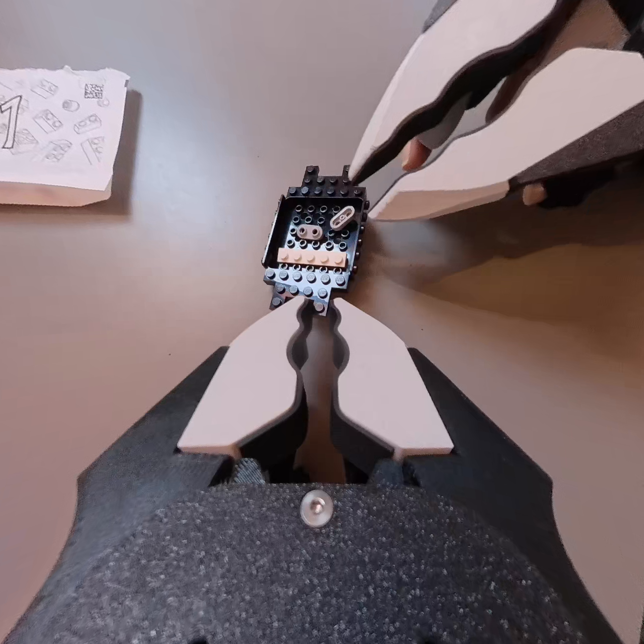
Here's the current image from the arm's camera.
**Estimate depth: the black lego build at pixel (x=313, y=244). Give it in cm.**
~15.5cm

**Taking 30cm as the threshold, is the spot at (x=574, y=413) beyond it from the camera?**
No

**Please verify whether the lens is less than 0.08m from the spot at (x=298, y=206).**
No

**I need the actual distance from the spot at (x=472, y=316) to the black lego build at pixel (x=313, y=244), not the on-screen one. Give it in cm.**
~10.6cm

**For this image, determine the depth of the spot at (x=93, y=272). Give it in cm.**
~15.8cm

